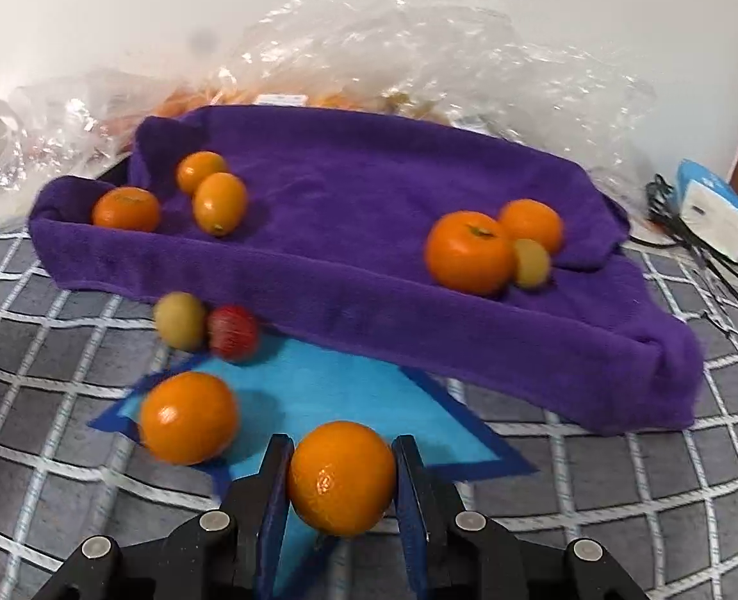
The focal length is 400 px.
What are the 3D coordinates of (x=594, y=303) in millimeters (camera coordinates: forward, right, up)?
(188, 121, 1)

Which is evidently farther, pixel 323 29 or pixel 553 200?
pixel 323 29

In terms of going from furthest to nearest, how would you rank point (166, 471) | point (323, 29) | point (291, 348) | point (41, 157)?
point (323, 29) → point (41, 157) → point (291, 348) → point (166, 471)

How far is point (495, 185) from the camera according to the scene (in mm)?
286

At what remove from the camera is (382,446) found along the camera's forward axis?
0.103m

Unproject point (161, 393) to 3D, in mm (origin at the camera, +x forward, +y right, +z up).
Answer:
(114, -68, -30)

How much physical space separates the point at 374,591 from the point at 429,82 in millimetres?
394

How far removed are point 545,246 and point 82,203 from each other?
0.899 feet

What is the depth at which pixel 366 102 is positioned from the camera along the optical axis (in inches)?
13.83

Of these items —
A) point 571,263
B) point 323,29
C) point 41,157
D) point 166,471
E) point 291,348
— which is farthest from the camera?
point 323,29

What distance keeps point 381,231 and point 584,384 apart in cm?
13.7

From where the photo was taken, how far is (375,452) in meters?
0.099

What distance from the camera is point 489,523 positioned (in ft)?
0.232

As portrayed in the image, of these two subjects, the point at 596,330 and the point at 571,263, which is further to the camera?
the point at 571,263

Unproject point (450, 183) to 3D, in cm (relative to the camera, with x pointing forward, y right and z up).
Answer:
(28.4, 6.1, 8.8)

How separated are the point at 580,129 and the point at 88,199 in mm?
438

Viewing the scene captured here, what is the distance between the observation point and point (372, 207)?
0.805ft

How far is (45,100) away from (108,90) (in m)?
0.079

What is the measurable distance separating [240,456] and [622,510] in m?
0.152

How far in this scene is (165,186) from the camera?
245 mm

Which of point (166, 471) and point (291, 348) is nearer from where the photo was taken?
point (166, 471)

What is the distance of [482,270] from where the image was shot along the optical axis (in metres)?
0.172

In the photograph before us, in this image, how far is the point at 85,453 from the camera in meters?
0.116
